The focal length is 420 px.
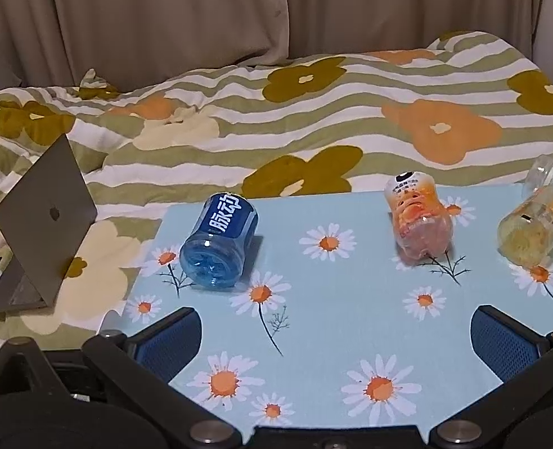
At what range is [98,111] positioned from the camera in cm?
125.8

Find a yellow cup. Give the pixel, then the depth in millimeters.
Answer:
(536, 232), 349 millimeters

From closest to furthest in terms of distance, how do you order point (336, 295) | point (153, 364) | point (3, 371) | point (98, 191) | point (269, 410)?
point (3, 371)
point (153, 364)
point (269, 410)
point (336, 295)
point (98, 191)

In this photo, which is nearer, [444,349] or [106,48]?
[444,349]

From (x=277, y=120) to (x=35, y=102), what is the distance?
81.0 cm

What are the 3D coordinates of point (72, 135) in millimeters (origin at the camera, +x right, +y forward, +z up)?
(-567, 1039, 235)

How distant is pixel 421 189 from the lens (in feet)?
1.36

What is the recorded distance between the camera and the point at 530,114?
913 millimetres

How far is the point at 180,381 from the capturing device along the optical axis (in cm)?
35.6

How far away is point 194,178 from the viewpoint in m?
0.96

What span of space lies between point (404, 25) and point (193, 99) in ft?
2.78

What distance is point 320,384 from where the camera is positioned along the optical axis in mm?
335

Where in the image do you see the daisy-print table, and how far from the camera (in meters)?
(345, 332), 0.370 meters

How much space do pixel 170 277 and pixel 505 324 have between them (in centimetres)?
39.7

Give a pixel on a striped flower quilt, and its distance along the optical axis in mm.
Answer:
(288, 118), 1087 mm

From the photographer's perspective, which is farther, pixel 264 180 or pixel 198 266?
pixel 264 180

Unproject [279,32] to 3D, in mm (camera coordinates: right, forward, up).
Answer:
(-4, 1327, 651)

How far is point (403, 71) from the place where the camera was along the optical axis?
121.7 centimetres

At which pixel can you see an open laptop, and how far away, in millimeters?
[44,225], 708 millimeters

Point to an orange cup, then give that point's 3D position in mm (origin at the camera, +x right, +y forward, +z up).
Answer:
(418, 226), at (136, 388, -2)

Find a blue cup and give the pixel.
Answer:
(219, 240)

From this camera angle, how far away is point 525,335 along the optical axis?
0.323 feet

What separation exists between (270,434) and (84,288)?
761 mm
